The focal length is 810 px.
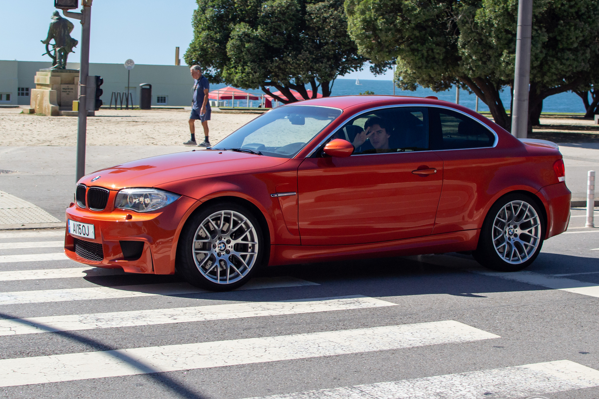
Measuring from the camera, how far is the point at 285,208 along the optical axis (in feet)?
22.0

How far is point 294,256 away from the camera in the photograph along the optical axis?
22.3 feet

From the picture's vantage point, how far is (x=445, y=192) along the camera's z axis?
290 inches

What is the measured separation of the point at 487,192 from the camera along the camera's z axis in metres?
7.57

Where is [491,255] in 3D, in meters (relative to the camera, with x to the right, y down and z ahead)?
(1.84, 0.53, 7.70)

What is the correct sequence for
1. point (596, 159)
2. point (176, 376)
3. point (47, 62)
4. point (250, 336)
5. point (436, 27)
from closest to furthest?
point (176, 376), point (250, 336), point (596, 159), point (436, 27), point (47, 62)

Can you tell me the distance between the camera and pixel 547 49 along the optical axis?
25958mm

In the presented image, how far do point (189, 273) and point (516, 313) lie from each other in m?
2.57

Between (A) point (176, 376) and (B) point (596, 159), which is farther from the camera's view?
(B) point (596, 159)

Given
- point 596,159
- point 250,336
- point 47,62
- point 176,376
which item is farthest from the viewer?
point 47,62

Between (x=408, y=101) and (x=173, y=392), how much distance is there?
406 centimetres

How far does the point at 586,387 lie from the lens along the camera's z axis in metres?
4.50

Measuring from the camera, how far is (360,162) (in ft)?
23.1

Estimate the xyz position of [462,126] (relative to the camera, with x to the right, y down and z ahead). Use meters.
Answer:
(1.56, -0.70, 7.69)

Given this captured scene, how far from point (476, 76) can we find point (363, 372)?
2395 cm

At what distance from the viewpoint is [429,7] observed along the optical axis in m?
27.3

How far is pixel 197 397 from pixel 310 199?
281 cm

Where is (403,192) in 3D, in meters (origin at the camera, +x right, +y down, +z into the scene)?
(0.93, -0.06, 7.18)

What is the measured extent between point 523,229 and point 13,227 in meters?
6.11

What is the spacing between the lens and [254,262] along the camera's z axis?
21.9ft

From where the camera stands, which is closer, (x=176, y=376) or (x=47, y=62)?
(x=176, y=376)

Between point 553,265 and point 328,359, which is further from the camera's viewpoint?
point 553,265

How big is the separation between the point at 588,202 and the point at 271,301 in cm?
668
